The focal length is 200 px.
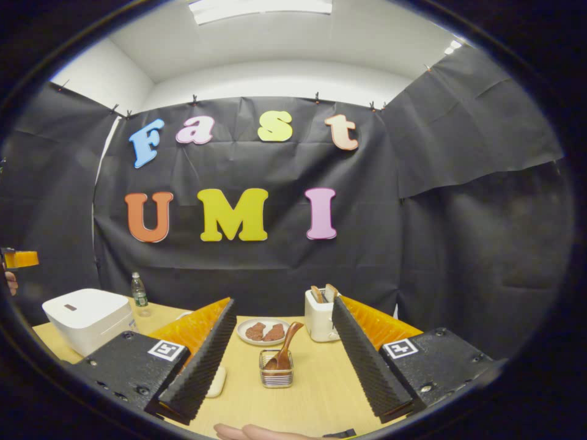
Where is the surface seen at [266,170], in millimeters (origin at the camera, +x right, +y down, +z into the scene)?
(-140, -294, 999)

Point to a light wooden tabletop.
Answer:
[309,391]

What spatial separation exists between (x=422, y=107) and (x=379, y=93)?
2.130ft

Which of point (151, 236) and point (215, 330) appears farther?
point (151, 236)

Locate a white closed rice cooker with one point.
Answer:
(88,317)

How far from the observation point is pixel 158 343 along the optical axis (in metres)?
0.055

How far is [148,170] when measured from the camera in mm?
870

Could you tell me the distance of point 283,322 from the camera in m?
0.687

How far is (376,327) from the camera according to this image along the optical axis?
0.092m

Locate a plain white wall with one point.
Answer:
(277, 85)

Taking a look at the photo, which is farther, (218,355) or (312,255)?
(312,255)

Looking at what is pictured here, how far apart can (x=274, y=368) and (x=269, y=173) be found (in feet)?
3.132

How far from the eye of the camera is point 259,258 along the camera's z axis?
3.267ft

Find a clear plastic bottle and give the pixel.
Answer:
(138,295)

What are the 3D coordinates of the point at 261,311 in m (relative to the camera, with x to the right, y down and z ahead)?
(-0.170, 0.576, 0.968)

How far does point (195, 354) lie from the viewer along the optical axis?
0.062m

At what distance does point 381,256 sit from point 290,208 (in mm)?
611

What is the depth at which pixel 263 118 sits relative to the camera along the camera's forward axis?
1.003 metres

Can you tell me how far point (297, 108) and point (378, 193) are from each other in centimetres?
77.0

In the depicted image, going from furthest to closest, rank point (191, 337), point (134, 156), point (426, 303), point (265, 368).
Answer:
1. point (134, 156)
2. point (426, 303)
3. point (265, 368)
4. point (191, 337)

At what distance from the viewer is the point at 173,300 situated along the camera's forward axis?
0.861 metres
